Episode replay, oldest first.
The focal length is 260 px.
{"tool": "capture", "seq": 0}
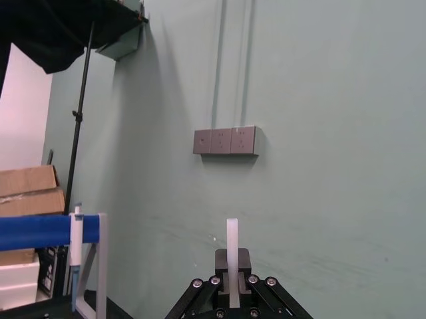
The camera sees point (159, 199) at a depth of 44.0 in.
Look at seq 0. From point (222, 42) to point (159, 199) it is 26.6 in.
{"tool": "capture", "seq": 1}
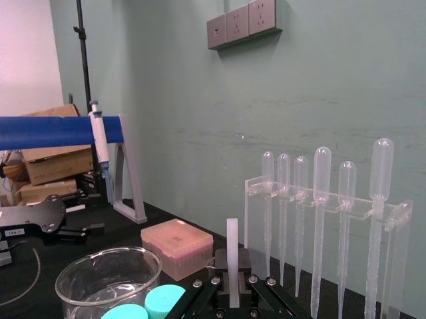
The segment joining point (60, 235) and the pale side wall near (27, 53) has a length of 95.2 in.
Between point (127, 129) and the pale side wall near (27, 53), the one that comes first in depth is point (127, 129).
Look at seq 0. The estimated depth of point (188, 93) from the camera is 41.9 in.
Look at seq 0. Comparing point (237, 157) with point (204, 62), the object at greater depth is point (204, 62).
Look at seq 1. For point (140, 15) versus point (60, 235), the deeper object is point (140, 15).
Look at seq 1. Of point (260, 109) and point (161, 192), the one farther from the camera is point (161, 192).
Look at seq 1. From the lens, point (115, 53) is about 56.0 in away.
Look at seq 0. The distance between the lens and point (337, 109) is 26.4 in.
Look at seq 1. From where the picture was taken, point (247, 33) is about 28.9 in away.
